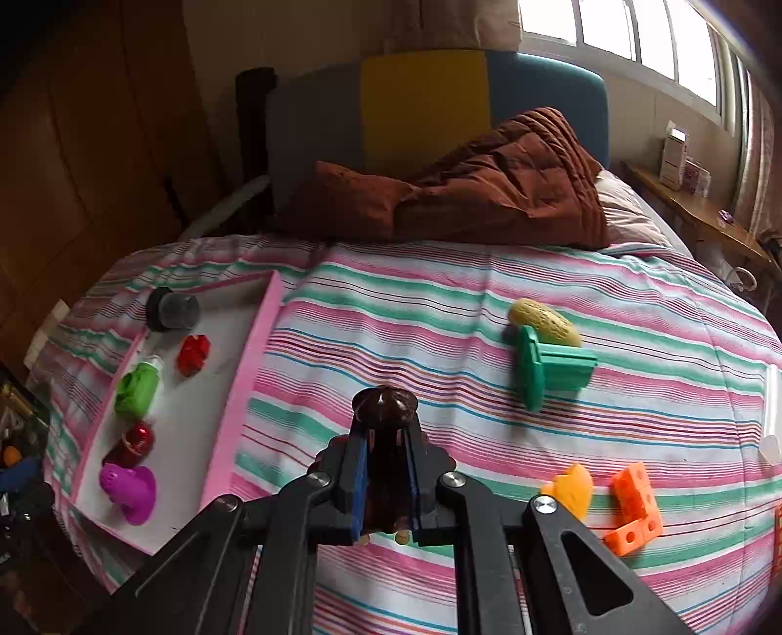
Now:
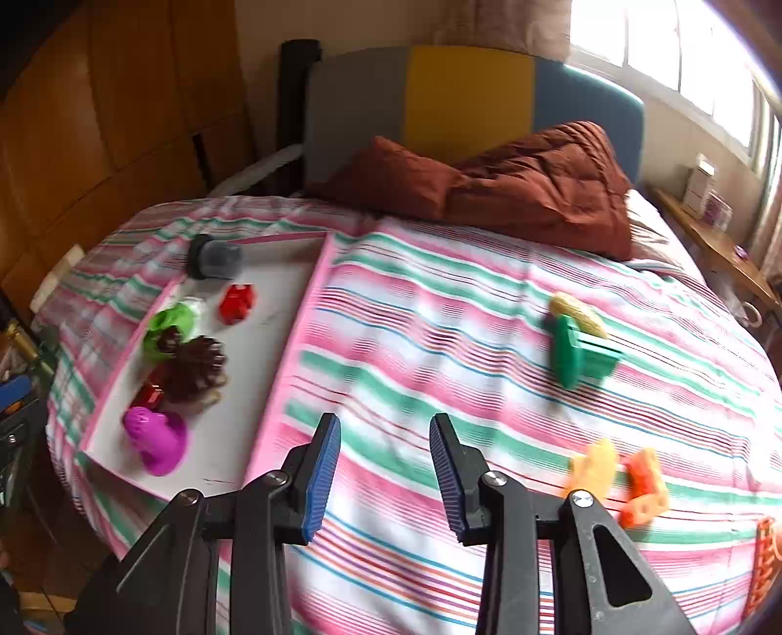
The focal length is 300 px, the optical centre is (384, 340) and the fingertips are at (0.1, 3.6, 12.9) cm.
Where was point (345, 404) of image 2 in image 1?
[286, 452]
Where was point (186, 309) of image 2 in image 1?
[148, 367]
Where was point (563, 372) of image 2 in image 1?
[528, 392]
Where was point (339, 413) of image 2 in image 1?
[281, 462]
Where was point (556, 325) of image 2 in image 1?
[518, 337]
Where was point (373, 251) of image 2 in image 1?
[320, 283]
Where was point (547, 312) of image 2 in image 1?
[508, 323]
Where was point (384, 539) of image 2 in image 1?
[328, 584]
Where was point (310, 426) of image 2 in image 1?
[255, 475]
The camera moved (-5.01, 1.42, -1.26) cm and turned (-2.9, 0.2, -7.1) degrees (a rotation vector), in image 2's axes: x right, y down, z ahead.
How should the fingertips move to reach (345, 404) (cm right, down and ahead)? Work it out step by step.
Match in image 1: (286, 452)
Lens distortion: too large to triangulate
Depth ≈ 21.0 cm
Right of the camera = (x - centre x) · depth / focal length = (345 - 384) · 21.0 / 300 = -2.7 cm
Down from the camera = (y - centre y) · depth / focal length = (404 - 340) · 21.0 / 300 = 4.5 cm
Offset = (right, down, depth) - fingertips = (-2.7, 4.5, 21.0) - (0.1, 3.6, 12.9) = (-2.8, 0.9, 8.1) cm
Between the fingers? no
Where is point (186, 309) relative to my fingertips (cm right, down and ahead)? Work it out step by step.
Match in image 1: (148, 367)
Lens distortion: too large to triangulate
Depth ≈ 24.6 cm
Right of the camera ≈ -19.4 cm
Down from the camera ≈ -3.0 cm
Offset = (right, down, depth) - fingertips = (-19.4, -3.0, 24.6) - (0.1, 3.6, 12.9) = (-19.5, -6.6, 11.7) cm
Between the fingers? no
